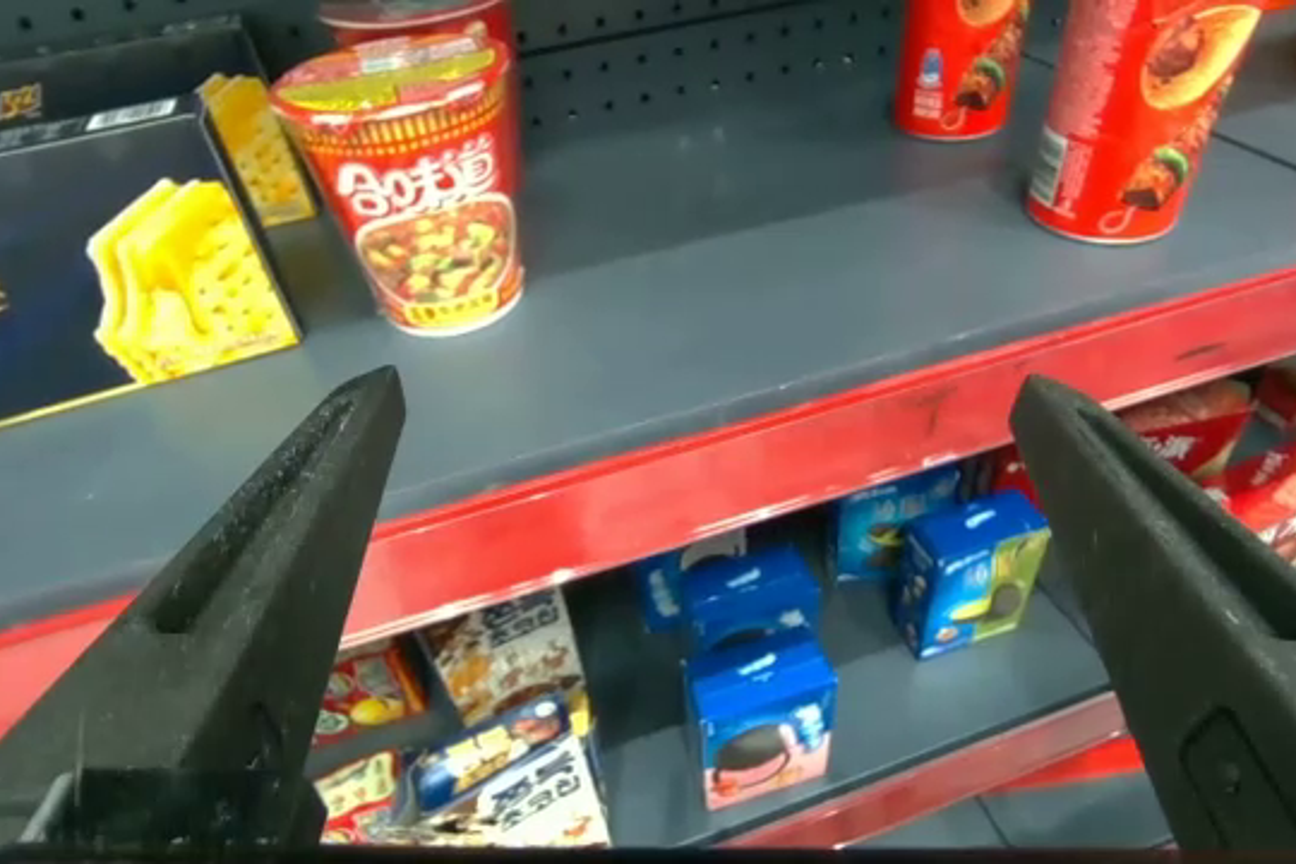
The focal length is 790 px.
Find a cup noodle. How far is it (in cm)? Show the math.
Location: (414, 166)
Opposite edges: (327, 197), (516, 177)
Apparent span = sqrt((516 - 327)^2 + (197 - 177)^2) = 190 px
True span: about 7.5 cm
Distance from the camera = focal length * true span / apparent span = 790 * 7.5 / 190 = 31.2 cm
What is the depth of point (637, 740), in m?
0.625
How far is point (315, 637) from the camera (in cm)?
9.4
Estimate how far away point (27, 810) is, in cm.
6.2
